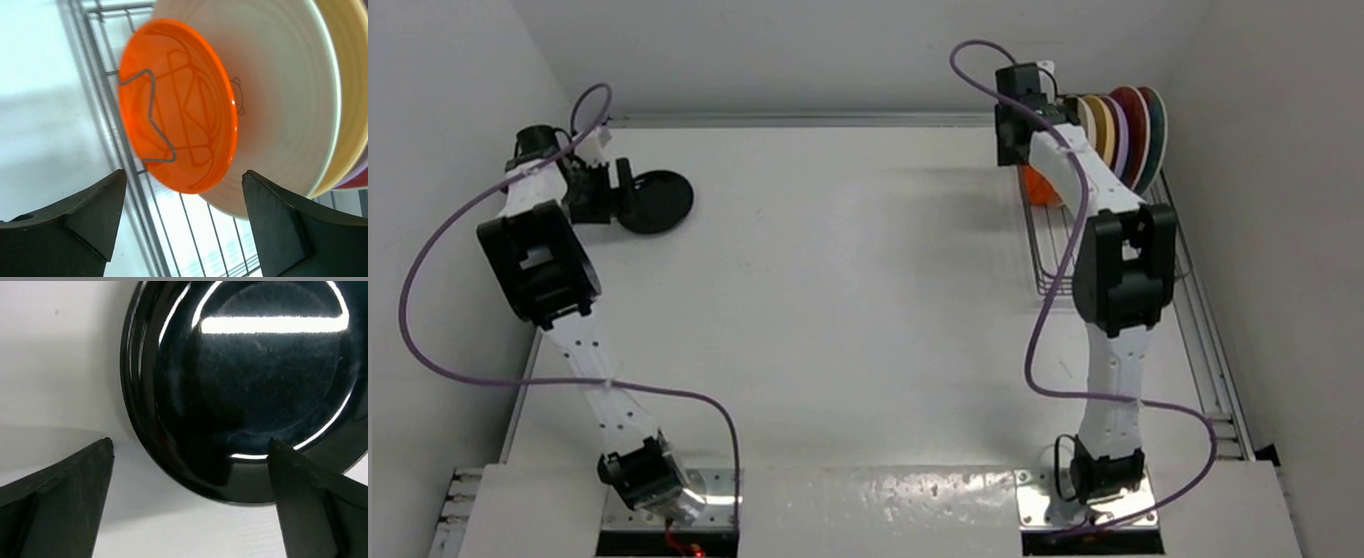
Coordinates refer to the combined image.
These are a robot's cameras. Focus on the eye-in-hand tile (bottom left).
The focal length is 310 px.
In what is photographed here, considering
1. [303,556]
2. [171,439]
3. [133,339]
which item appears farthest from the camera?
[171,439]

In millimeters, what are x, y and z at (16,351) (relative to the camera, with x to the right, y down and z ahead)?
(-70, -29, 131)

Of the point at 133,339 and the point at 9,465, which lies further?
the point at 9,465

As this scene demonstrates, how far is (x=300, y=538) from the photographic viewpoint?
0.327 ft

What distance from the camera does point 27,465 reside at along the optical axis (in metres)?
0.15

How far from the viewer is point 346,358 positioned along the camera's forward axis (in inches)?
6.03

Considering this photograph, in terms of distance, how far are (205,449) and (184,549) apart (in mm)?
71

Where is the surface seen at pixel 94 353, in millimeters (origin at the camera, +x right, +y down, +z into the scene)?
(-39, -29, 137)

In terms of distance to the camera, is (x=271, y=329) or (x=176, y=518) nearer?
(x=271, y=329)

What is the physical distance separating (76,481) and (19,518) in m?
0.03

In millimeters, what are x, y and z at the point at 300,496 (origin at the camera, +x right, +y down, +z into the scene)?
(38, 25, 98)

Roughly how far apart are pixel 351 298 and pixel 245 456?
0.314 ft

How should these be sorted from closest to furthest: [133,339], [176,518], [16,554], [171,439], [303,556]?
[16,554] → [303,556] → [133,339] → [171,439] → [176,518]

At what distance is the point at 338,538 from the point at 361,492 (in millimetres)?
16

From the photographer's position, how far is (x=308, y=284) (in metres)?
0.14

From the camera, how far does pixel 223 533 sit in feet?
0.61

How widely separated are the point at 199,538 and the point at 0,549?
5.18 inches

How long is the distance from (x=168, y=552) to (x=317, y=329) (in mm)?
149

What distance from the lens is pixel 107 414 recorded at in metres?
0.15

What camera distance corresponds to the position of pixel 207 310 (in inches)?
5.28

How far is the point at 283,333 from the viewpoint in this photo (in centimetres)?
14.5

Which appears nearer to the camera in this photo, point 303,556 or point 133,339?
point 303,556

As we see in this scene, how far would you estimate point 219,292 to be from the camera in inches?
5.19
